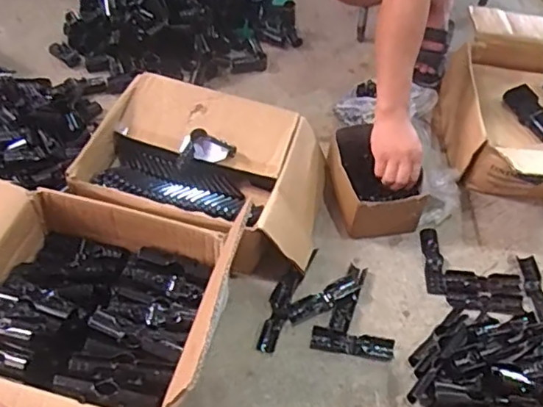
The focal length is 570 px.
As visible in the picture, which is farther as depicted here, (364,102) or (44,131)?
(364,102)

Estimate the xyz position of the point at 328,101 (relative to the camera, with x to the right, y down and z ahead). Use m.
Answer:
(0.126, -0.225, 1.266)

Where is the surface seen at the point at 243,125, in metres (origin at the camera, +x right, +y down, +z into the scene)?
(-0.050, -0.143, 1.050)

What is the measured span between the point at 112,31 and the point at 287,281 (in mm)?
673

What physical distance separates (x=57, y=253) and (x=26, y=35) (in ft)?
2.11

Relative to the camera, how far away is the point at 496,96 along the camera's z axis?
1.19 meters

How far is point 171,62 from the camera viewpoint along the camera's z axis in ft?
4.12

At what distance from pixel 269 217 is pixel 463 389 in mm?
377

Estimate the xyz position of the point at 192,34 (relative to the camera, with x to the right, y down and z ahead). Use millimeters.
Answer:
(-173, -371, 1256)

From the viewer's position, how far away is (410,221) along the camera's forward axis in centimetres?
103.0

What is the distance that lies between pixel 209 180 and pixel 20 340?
16.12 inches

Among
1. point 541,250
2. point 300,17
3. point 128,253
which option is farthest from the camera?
point 300,17

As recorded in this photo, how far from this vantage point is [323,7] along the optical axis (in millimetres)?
1510

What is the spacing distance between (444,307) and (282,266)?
10.89 inches

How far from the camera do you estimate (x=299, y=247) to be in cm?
95.9

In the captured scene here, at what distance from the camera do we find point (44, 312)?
770 mm

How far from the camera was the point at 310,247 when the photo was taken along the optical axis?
987 mm

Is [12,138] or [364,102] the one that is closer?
[12,138]

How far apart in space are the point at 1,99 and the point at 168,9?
396 millimetres

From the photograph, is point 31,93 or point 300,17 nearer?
point 31,93

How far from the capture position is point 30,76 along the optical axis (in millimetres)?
1204

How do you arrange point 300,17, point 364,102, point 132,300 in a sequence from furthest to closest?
point 300,17 → point 364,102 → point 132,300

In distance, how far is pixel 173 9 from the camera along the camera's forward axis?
1235 millimetres
